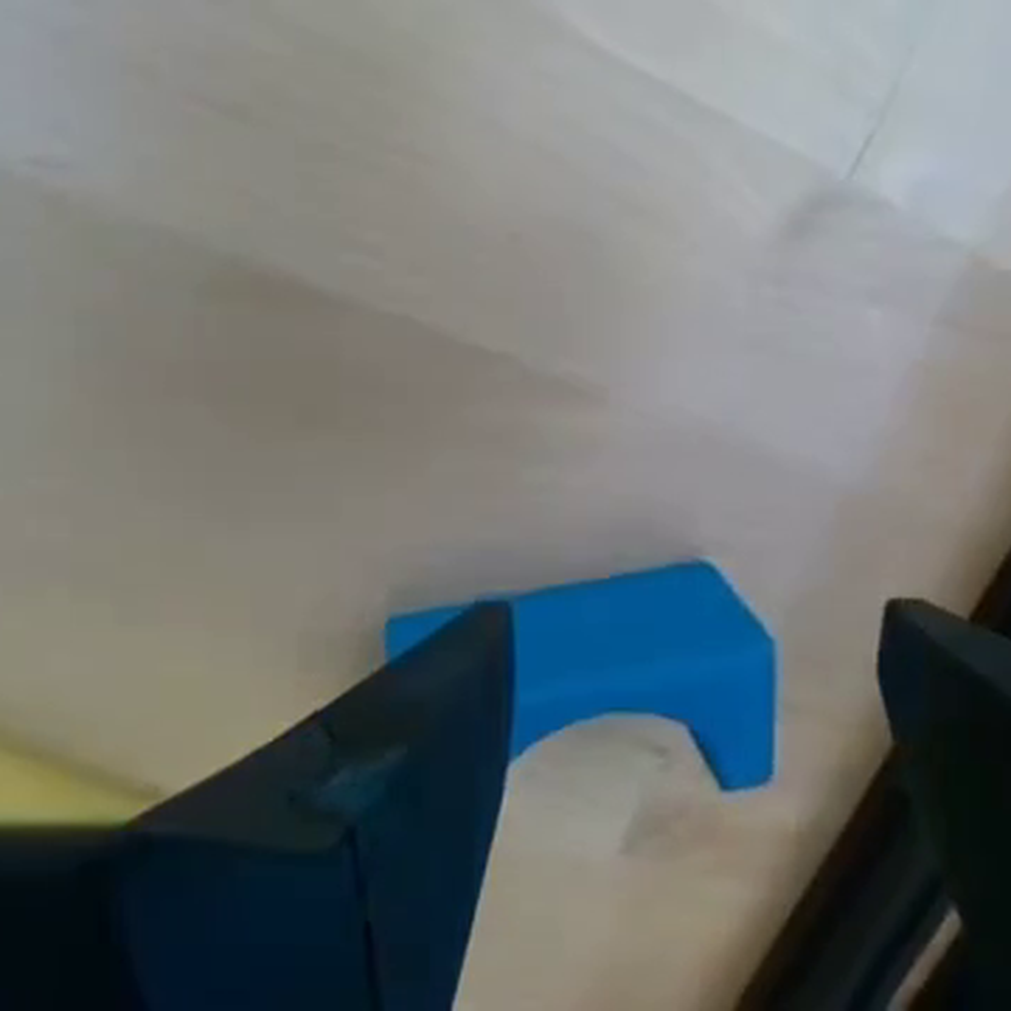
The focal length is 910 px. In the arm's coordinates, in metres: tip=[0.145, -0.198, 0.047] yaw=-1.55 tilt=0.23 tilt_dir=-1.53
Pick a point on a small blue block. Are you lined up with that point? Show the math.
Small blue block: pixel (644, 641)
Spot straight below the gripper: (592, 492)
Error right in the picture ≈ 0.005 m
Error up in the picture ≈ -0.021 m
Picture right, in the arm's axes = (cos(yaw), sin(yaw)) = (cos(-1.55), sin(-1.55)) = (0.021, -1.000)
Picture up, in the arm's axes = (-sin(yaw), cos(yaw)) = (1.000, 0.021)
Move = error right × picture right + error up × picture up = 0.005 × (0.021, -1.000) + (-0.021) × (1.000, 0.021) = (-0.021, -0.005) m
Target = tip + move = (0.145, -0.198) + (-0.021, -0.005) = (0.124, -0.203) m
Length of the move = √((-0.021)² + (-0.005)²) = 0.022 m
Lined up (within 0.02 m)? 0.022 ≥ 0.02, so no
